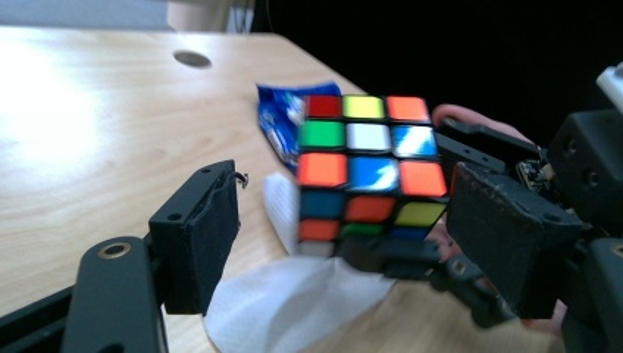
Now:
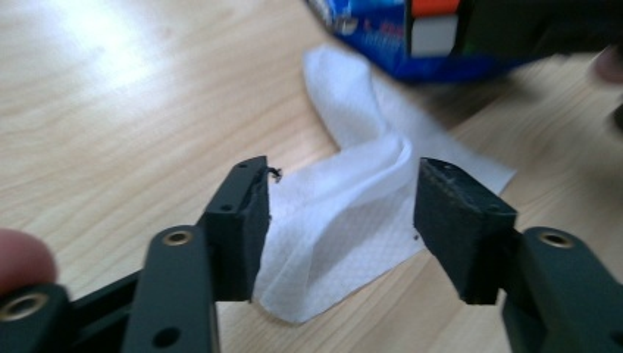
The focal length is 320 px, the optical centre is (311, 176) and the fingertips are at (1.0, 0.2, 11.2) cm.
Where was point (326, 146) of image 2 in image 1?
[278, 249]
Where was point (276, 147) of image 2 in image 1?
[242, 249]
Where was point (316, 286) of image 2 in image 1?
[271, 349]
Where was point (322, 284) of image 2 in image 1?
[275, 348]
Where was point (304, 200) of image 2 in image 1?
[263, 288]
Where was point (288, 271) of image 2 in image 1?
[253, 338]
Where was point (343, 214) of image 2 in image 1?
[290, 297]
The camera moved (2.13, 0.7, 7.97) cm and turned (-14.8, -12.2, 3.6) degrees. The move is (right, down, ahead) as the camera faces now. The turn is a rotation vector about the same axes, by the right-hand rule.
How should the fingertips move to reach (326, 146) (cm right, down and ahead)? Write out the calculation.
Same point in image 1: (278, 249)
Lens distortion: small
Corrected for the turn = (278, 249) rotated by (14.8, 12.2, -3.6) degrees = (349, 165)
Shift in x = 349 - 326 = 23 px
Pixels from centre = 349 - 311 = 38 px
Depth = (focal length * move right - pixels from centre * move ahead) / shift = (320 * 2.13 - 38 * 7.97) / 23 = (681.6 - 302.86) / 23 = 378.74 / 23 = 16.5 cm
Right of the camera = (x - centre x) * depth / focal length = (326 - 311) * 16.5 / 320 = 0.8 cm
Down from the camera = (y - centre y) * depth / focal length = (146 - 176) * 16.5 / 320 = -1.5 cm
From the fingertips = (right, down, depth) - fingertips = (0.8, -1.5, 16.5) - (1.0, 0.2, 11.2) = (-0.2, -1.7, 5.3) cm
Between the fingers? no
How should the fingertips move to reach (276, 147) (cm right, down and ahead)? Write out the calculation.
Same point in image 1: (242, 249)
Lens distortion: small
Corrected for the turn = (242, 249) rotated by (14.8, 12.2, -3.6) degrees = (314, 166)
Shift in x = 314 - 276 = 38 px
Pixels from centre = 314 - 311 = 3 px
Depth = (focal length * move right - pixels from centre * move ahead) / shift = (320 * 2.13 - 3 * 7.97) / 38 = (681.6 - 23.91) / 38 = 657.69 / 38 = 17.3 cm
Right of the camera = (x - centre x) * depth / focal length = (276 - 311) * 17.3 / 320 = -1.9 cm
Down from the camera = (y - centre y) * depth / focal length = (147 - 176) * 17.3 / 320 = -1.6 cm
From the fingertips = (right, down, depth) - fingertips = (-1.9, -1.6, 17.3) - (1.0, 0.2, 11.2) = (-2.9, -1.8, 6.1) cm
Between the fingers? no
